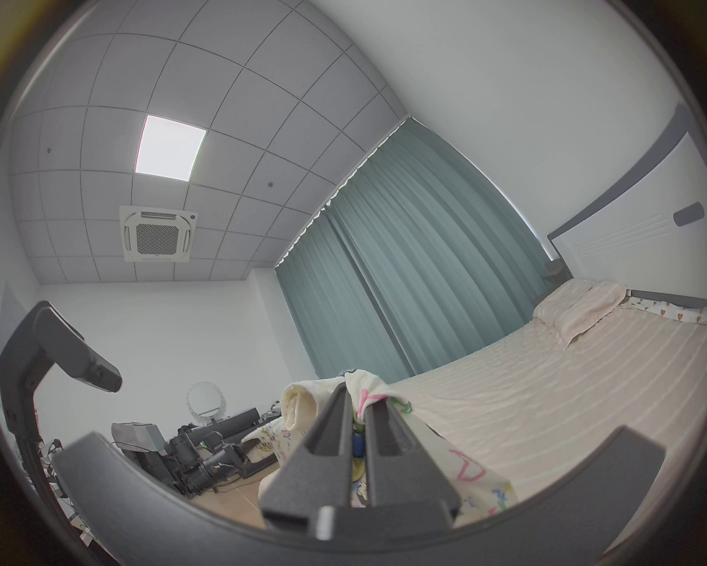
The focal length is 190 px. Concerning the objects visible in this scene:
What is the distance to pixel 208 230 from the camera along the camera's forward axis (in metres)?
2.03

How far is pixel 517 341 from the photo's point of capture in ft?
3.17

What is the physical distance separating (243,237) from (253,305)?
1.26 meters

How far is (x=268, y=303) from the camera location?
9.932 ft

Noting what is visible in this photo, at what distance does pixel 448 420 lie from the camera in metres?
0.68

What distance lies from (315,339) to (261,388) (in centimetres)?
114.4

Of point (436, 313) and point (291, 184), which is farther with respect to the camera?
point (291, 184)

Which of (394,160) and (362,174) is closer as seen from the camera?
(394,160)

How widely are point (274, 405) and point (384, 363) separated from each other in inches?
69.32

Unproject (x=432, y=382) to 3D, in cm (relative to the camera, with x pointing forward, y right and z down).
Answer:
(124.4, 58.6, 72.6)

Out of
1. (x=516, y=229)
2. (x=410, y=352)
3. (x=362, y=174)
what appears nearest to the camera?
(x=516, y=229)

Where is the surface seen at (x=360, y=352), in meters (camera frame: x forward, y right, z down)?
(2.386, 0.100, 0.883)

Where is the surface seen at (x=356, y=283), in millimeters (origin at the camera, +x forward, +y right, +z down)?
(2388, 51, -5)

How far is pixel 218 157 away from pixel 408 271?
2240mm

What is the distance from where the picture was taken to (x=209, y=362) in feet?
7.20

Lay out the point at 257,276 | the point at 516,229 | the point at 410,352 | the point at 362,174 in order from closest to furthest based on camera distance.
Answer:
1. the point at 516,229
2. the point at 410,352
3. the point at 362,174
4. the point at 257,276

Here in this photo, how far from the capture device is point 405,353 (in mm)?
1995

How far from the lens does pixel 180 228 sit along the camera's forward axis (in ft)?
5.66

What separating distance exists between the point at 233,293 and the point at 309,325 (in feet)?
4.97

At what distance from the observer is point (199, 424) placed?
1.62 m

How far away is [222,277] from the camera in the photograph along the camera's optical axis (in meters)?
2.96

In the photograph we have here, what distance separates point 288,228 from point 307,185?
795mm

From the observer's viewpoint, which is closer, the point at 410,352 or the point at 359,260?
the point at 410,352
